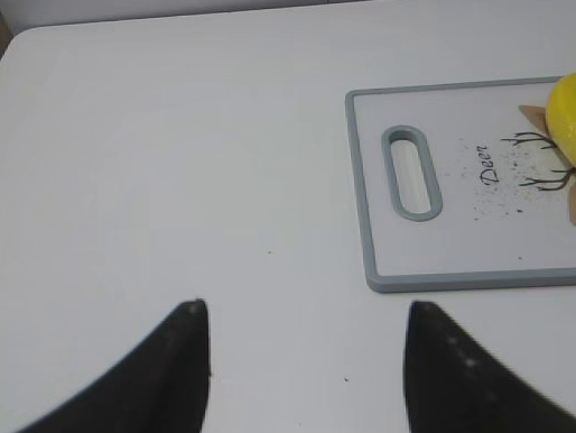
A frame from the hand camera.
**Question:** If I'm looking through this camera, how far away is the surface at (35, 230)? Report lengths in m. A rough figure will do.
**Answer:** 0.47

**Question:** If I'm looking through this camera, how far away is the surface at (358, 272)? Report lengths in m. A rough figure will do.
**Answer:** 0.41

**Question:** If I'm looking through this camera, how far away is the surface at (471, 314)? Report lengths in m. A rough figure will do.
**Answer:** 0.39

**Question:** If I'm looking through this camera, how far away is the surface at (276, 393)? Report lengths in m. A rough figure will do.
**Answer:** 0.36

